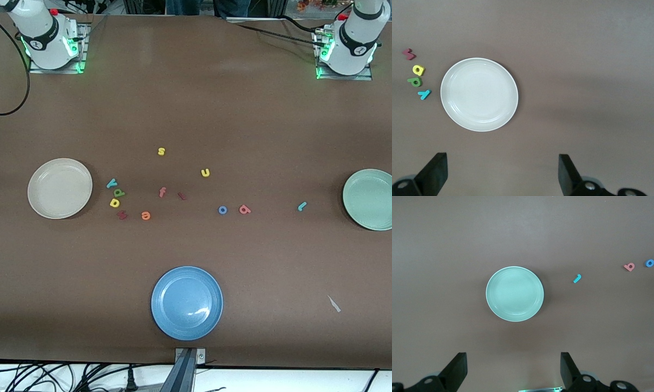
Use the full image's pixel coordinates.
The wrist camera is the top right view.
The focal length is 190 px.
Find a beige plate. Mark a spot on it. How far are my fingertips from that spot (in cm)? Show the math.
Where the fingertips would meet: pixel (504, 158), depth ~ 16.4 cm
Beige plate: pixel (479, 94), depth ~ 50.3 cm
Forward = object depth - fingertip depth = 50.3 - 16.4 = 33.9 cm
Right of the fingertips ~ -9.0 cm
Down from the fingertips ~ -4.6 cm
Distance = sqrt(forward**2 + right**2 + down**2) = sqrt(33.9**2 + (-9.0)**2 + (-4.6)**2) = 35.4 cm
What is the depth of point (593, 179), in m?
0.57
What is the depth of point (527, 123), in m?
0.53
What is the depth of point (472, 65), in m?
0.48
